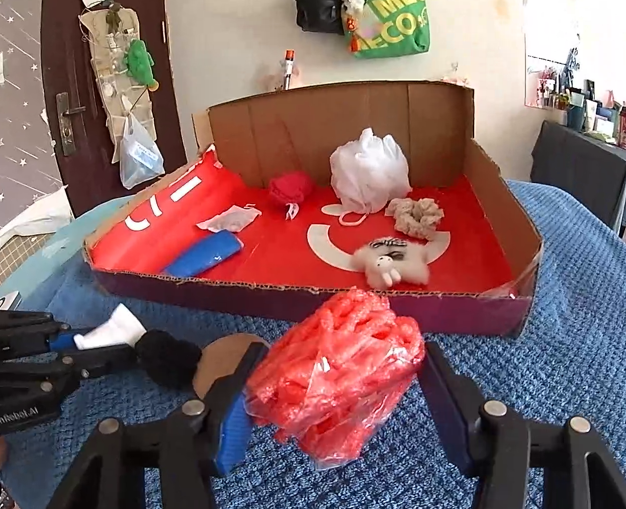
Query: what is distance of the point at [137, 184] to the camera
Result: About 121.9 cm.
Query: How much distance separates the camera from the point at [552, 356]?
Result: About 13.8 cm.
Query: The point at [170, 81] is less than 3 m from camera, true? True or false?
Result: True.
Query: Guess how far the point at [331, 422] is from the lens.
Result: About 9.0 cm.
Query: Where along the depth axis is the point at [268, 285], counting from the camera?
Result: About 17.2 cm.
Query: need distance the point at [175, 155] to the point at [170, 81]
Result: About 42.9 cm.
